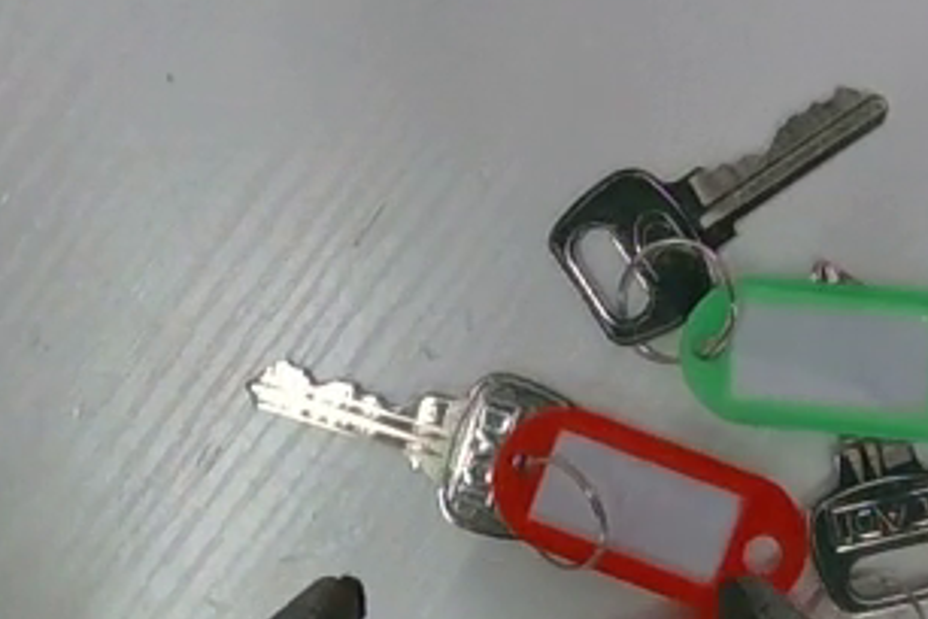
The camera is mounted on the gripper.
For the red-tagged key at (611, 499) to get to the green tag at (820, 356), it must be dragged across the image to the right.
In image terms, the vertical direction the red-tagged key must move to reach the green tag is up.
